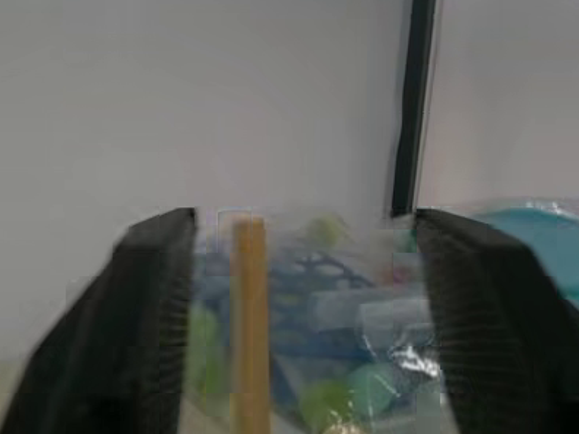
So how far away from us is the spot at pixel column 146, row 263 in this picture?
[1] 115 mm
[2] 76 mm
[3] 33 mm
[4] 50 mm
[2] 76 mm
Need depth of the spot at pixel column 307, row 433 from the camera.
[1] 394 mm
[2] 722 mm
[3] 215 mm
[1] 394 mm
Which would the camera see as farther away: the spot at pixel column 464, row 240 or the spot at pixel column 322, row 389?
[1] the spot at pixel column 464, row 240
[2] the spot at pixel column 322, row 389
[2] the spot at pixel column 322, row 389
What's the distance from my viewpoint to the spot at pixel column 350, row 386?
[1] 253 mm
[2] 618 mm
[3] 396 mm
[3] 396 mm
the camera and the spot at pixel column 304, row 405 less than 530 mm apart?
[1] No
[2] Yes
[2] Yes
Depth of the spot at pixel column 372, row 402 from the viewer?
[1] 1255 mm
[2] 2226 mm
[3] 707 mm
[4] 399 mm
[4] 399 mm
